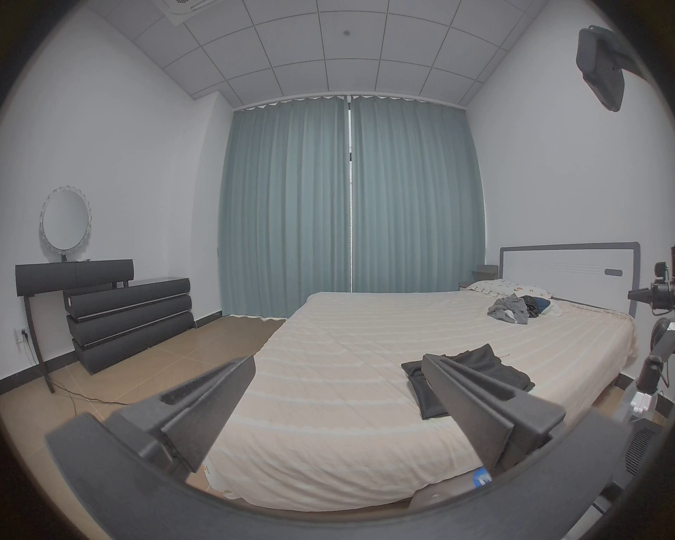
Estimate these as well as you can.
So how far away from us is the surface at <475, 249> in this picture (cm)? A rough figure will do. Spell it out.
one hundred eighty-eight centimetres
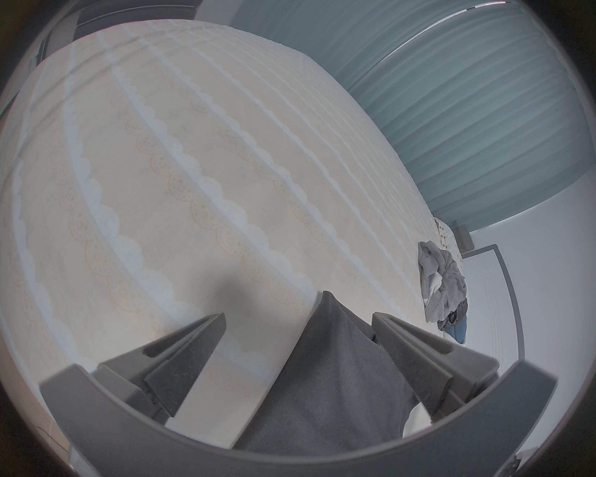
So how far away from us is the surface at <411, 145> in this picture (cm)? A rough figure will do. Spell it out.
one hundred two centimetres
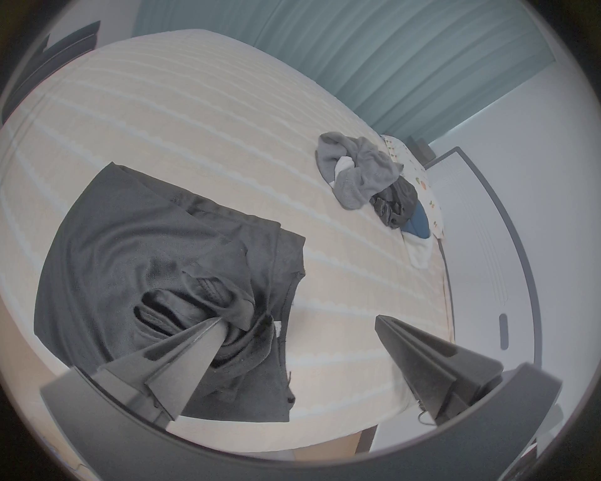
So how far away from us is the surface at <289, 263> in this picture (cm)? A rough figure will do. Spell it out.
twenty-one centimetres
